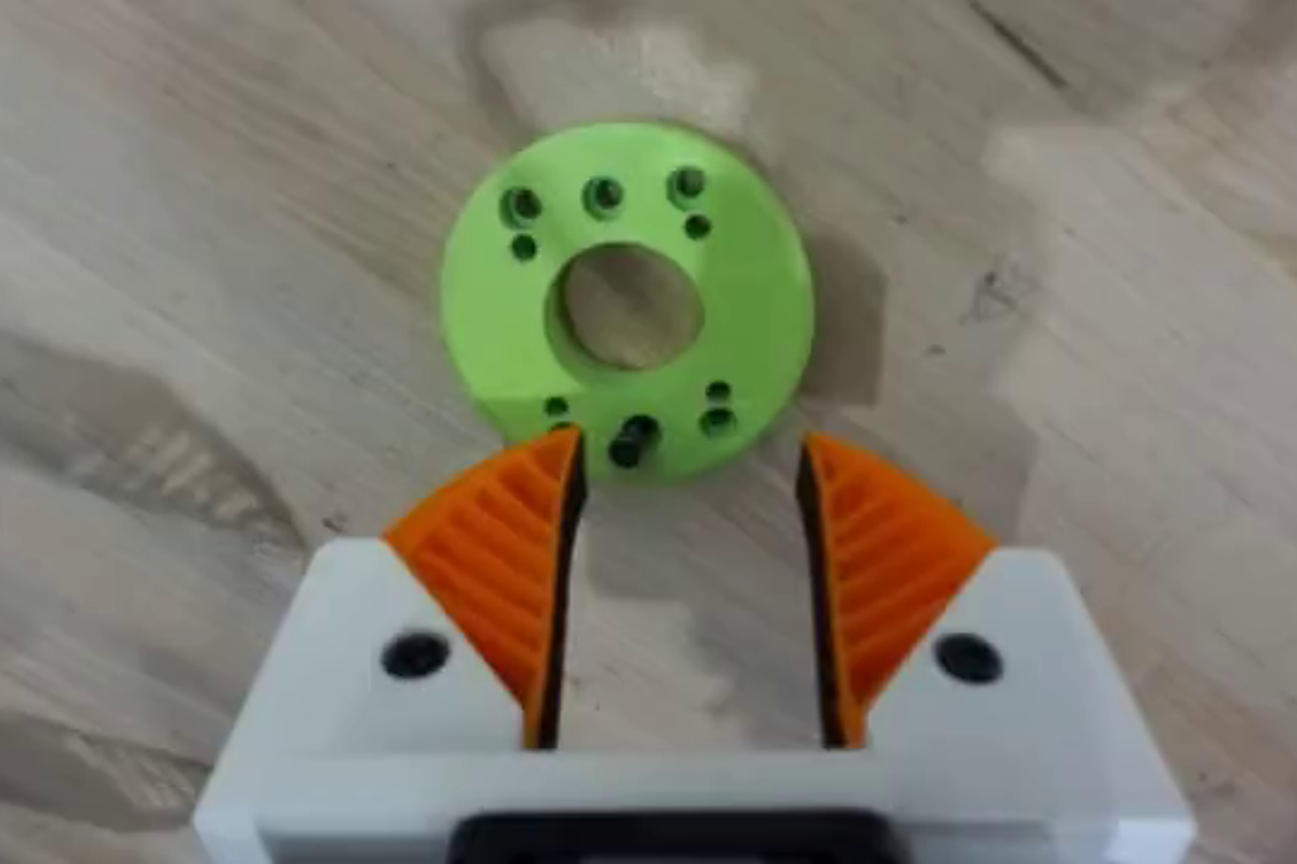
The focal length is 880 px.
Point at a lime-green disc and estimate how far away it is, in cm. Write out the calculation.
Location: (643, 186)
Opposite edges: (443, 300), (812, 300)
Size in the image = 812 − 443 = 369 px
Real size ≈ 8.6 cm
Depth = focal length × real size ÷ size in the image = 880 × 8.6 ÷ 369 = 20.5 cm
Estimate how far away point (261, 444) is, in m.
0.25
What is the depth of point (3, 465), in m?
0.26
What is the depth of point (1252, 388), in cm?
22.2
